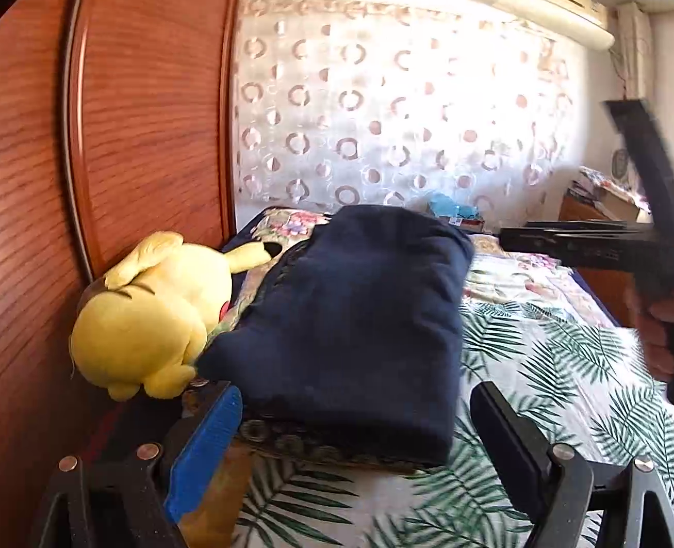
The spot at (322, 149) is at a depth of 192 cm.
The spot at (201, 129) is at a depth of 88 cm.
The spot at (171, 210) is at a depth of 79 cm.
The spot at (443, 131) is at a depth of 180 cm.
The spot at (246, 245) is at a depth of 72 cm.
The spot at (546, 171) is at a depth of 177 cm.
